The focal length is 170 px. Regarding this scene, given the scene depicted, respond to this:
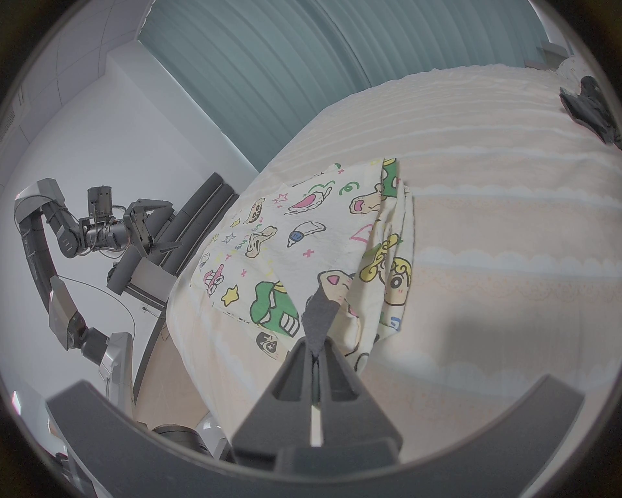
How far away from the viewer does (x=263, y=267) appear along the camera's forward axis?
0.455ft

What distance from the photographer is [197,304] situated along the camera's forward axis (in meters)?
0.244

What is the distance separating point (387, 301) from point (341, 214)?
80 millimetres

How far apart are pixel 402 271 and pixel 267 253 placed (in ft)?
0.362

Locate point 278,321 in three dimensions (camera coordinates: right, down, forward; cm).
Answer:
(-2.1, 4.6, 10.2)

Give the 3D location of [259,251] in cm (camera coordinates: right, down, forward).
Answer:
(-5.0, 0.2, 15.7)

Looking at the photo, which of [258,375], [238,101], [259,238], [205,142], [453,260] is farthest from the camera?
[205,142]

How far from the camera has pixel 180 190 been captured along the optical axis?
5.226ft

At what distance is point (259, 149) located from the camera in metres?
1.838

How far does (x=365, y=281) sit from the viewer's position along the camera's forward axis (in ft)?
0.339

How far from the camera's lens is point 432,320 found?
81 mm

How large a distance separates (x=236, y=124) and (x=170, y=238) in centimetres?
144.6

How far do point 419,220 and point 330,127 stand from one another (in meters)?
0.547

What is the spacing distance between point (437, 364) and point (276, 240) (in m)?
0.153

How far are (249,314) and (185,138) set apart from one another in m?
2.174

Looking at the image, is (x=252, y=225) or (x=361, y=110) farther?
(x=361, y=110)

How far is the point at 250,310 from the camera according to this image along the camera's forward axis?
0.380ft

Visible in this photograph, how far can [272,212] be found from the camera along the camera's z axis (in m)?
0.206

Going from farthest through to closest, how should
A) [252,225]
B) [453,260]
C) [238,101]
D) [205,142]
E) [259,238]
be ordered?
[205,142]
[238,101]
[252,225]
[259,238]
[453,260]

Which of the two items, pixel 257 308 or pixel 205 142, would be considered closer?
pixel 257 308

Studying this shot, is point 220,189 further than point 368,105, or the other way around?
point 220,189

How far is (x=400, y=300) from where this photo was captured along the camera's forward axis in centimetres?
9.8

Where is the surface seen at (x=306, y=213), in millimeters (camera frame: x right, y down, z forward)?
(-4, -36, 168)
